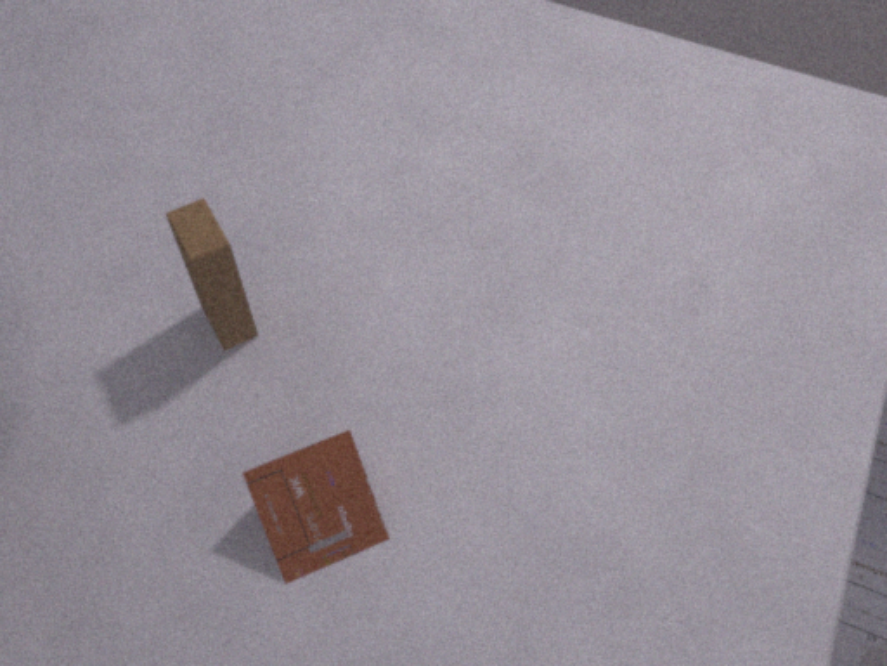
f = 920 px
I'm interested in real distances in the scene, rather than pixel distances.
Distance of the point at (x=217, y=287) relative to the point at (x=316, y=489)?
10 cm
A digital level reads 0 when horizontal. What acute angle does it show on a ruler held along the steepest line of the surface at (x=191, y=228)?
0°
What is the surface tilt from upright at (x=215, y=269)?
0°
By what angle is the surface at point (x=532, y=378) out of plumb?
90°
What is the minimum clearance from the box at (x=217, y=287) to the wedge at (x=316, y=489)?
8 cm
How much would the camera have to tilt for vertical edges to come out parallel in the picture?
58°
